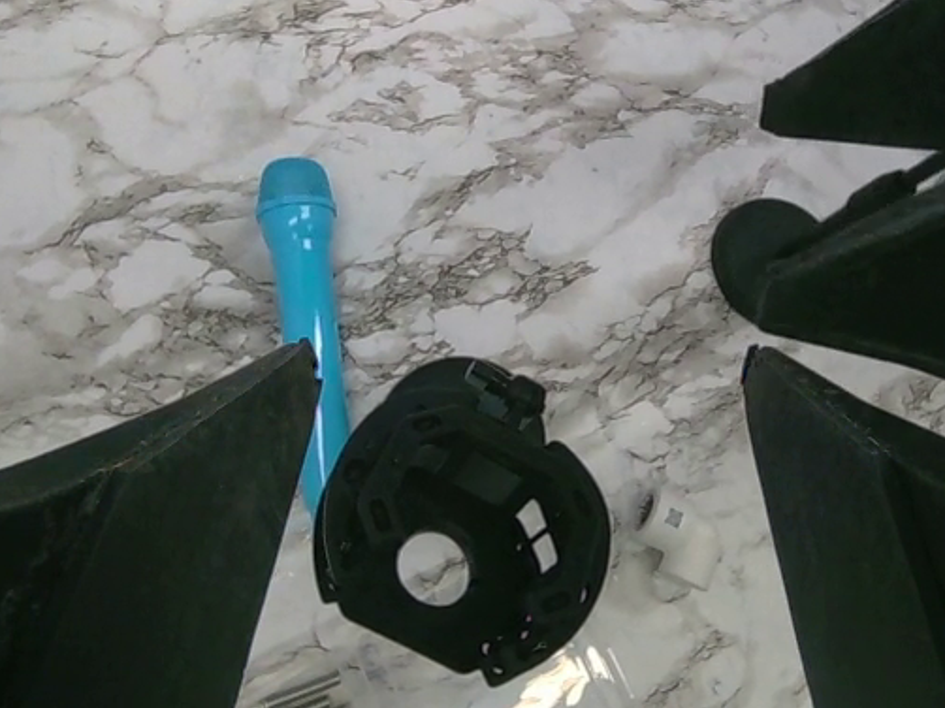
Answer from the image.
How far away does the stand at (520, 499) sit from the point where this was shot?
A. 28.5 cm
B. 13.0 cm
A
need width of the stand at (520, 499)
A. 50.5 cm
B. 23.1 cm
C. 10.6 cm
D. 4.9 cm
C
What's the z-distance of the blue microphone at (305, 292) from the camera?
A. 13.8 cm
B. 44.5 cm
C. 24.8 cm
B
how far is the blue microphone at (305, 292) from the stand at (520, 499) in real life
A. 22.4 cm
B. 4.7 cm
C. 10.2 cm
A
